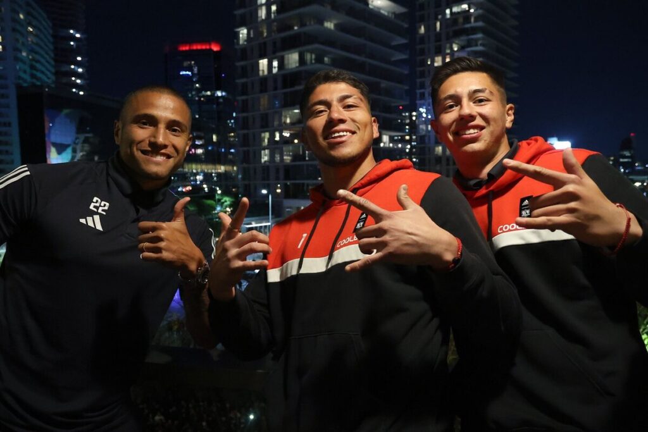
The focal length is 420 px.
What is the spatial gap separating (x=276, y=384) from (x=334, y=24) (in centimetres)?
5627

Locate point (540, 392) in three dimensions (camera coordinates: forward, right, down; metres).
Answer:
(1.98, 1.03, 0.84)

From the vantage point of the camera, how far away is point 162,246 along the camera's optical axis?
223cm

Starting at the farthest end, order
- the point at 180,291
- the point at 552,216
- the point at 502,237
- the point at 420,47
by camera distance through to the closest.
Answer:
the point at 420,47 > the point at 180,291 > the point at 502,237 > the point at 552,216

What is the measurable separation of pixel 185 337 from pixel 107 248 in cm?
244

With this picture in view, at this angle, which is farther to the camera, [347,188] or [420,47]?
[420,47]

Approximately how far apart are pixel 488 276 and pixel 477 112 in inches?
45.8

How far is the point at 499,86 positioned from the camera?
2672 millimetres

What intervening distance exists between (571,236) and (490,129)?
0.77 meters

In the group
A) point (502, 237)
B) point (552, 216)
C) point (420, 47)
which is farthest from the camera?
point (420, 47)

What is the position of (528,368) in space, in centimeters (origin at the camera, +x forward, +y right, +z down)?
(204, 100, 74)

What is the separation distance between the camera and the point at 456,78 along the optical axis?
8.51ft

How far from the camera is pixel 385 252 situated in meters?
1.65

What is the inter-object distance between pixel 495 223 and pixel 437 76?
1064mm

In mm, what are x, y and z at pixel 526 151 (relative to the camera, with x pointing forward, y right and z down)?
(2453, 1188, -378)

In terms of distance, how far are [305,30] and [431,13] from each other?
35.5 m

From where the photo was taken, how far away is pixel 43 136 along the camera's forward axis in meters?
54.8

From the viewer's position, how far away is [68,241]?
7.93 feet

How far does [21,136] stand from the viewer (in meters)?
53.3

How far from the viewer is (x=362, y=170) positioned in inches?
99.0

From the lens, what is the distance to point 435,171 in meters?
63.8

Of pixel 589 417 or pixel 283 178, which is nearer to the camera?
pixel 589 417

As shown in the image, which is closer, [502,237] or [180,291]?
[502,237]
